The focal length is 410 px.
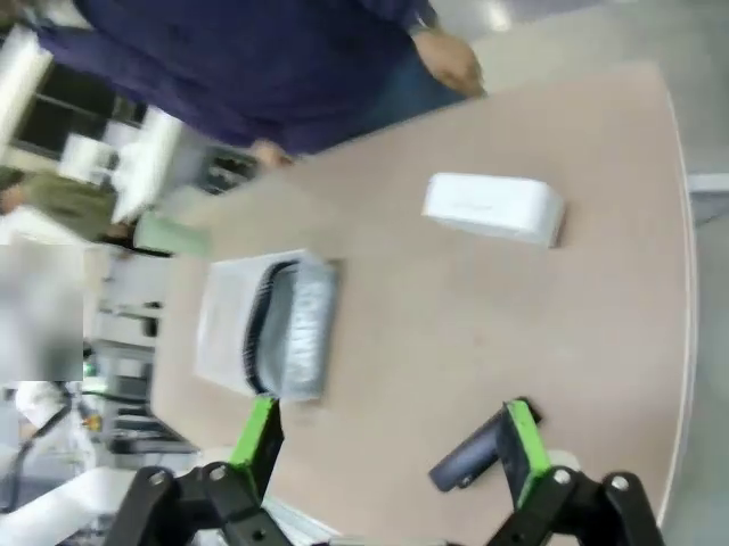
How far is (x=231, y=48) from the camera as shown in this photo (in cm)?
51.2

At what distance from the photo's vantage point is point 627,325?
1.067 ft

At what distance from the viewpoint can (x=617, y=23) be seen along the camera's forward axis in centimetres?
109.7

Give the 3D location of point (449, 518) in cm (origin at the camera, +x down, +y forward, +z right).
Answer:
(26.5, 40.1, 9.4)

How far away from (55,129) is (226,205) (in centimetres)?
524.4

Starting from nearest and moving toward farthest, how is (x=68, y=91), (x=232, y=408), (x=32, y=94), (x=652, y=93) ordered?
(x=652, y=93) → (x=232, y=408) → (x=32, y=94) → (x=68, y=91)

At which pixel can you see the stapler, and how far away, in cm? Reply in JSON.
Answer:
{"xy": [473, 454], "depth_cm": 35.5}

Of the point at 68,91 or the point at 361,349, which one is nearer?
the point at 361,349

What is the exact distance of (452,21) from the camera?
5.483 feet

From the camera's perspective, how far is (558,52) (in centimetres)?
126.4

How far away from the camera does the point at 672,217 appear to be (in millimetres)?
308

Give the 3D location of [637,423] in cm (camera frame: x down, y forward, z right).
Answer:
(12.9, 29.9, 24.5)

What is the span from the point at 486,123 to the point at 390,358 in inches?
12.66

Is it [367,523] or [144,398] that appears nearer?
[367,523]

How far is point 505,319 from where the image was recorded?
0.414m

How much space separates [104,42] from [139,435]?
2.201 metres

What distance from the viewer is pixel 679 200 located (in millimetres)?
304

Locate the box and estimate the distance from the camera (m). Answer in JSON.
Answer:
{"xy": [492, 207], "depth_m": 0.374}

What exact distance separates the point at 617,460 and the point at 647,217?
22.9 cm
